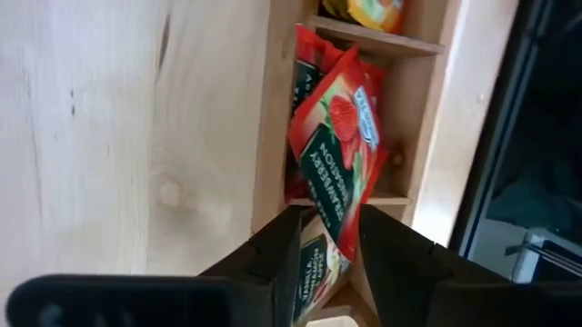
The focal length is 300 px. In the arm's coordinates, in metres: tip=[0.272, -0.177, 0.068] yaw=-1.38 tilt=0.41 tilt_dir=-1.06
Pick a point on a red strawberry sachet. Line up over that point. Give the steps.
Red strawberry sachet: pixel (336, 100)
Spot straight below the gripper: (298, 200)
Gap right in the image ≈ 0.015 m
Gap up in the image ≈ 0.043 m
Image right, in the arm's axes = (cos(yaw), sin(yaw)) = (cos(-1.38), sin(-1.38)) = (0.190, -0.982)
Image up, in the arm's axes = (-sin(yaw), cos(yaw)) = (0.982, 0.190)
Move = gap right × image right + gap up × image up = 0.015 × (0.190, -0.982) + 0.043 × (0.982, 0.190) = (0.045, -0.007) m
Target = tip + move = (0.272, -0.177) + (0.045, -0.007) = (0.317, -0.184) m
Distance to move = √(0.045² + (-0.007)²) = 0.046 m
Lined up before moving (within 0.02 m)? 0.046 ≥ 0.02, so no
